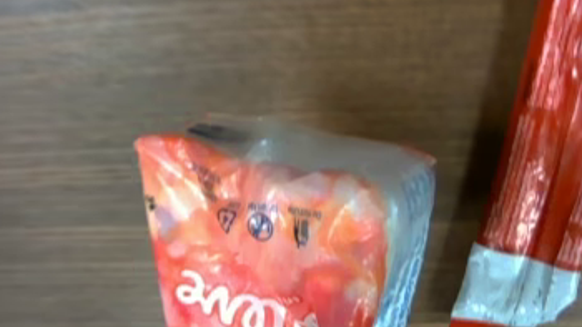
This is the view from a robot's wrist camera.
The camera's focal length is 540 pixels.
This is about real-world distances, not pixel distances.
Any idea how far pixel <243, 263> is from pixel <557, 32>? It comes to 89 millimetres.
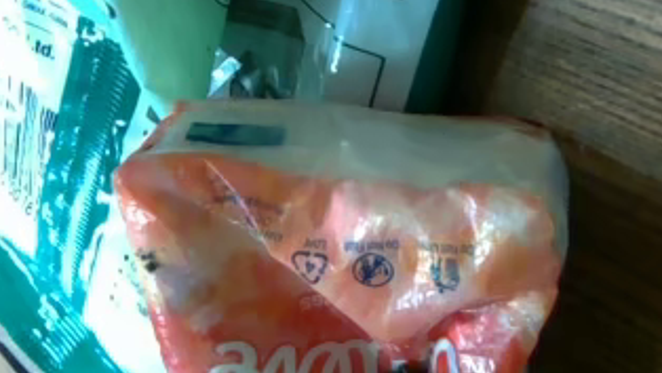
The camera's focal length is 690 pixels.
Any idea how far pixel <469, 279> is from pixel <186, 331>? It comes to 39 millimetres.
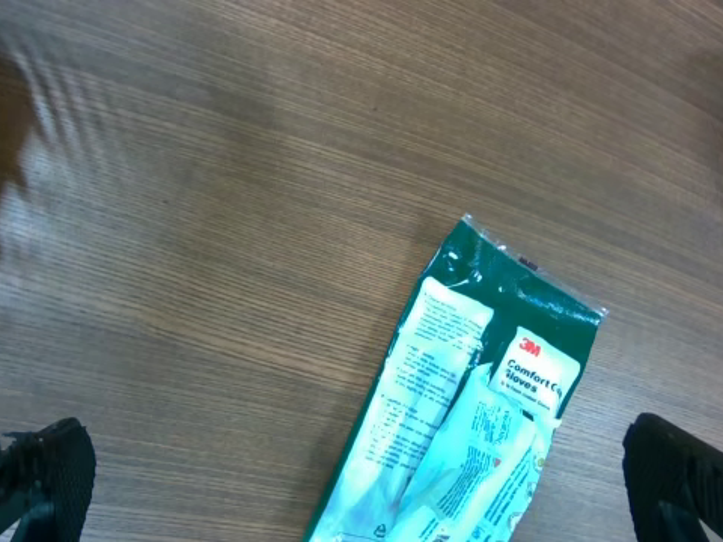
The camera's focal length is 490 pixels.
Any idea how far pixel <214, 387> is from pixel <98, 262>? It comes to 93 millimetres.
